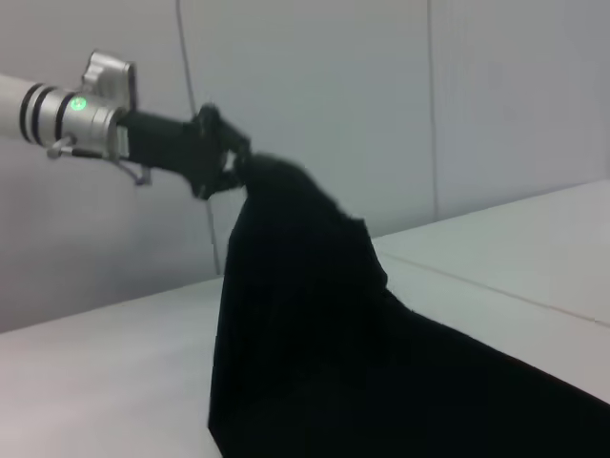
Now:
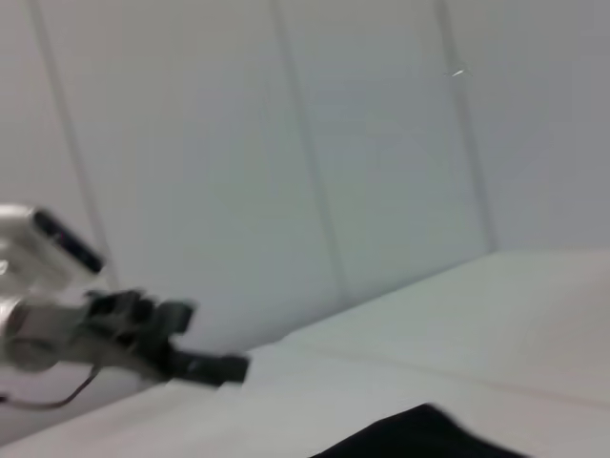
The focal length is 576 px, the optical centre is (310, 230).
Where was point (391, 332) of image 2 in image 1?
[487, 249]
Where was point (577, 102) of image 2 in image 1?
out of view
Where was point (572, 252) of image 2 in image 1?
out of view
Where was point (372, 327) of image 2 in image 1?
[466, 242]
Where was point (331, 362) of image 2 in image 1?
[418, 271]
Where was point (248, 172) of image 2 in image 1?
[352, 58]
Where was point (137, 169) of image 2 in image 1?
[236, 43]
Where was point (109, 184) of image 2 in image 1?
[206, 57]
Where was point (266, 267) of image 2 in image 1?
[359, 165]
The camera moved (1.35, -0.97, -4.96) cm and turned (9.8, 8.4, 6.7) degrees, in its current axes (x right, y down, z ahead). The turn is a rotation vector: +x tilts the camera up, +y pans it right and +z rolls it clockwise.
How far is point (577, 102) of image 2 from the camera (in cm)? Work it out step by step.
Match in image 1: out of view, so can't triangulate
Depth ≈ 102.6 cm
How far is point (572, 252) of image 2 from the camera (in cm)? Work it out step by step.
Match in image 1: out of view, so can't triangulate
Depth ≈ 109.8 cm
